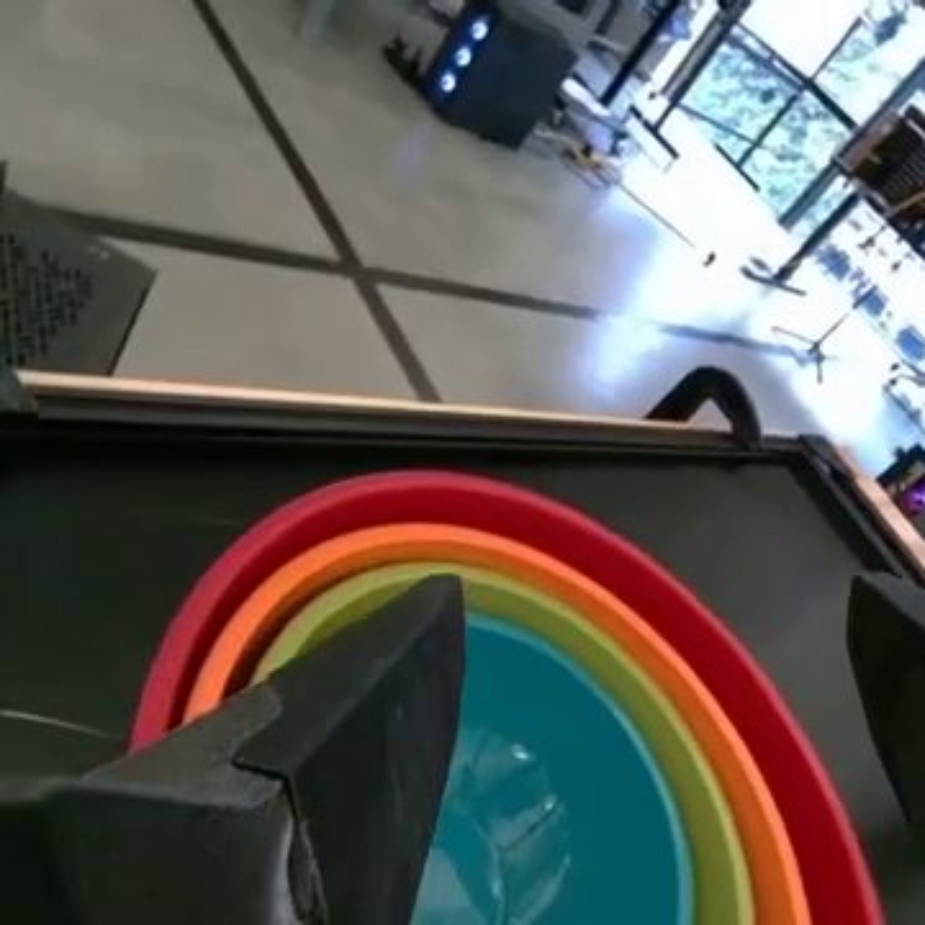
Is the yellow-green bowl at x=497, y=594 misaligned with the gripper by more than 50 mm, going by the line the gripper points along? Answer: yes
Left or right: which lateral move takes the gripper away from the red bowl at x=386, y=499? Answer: right
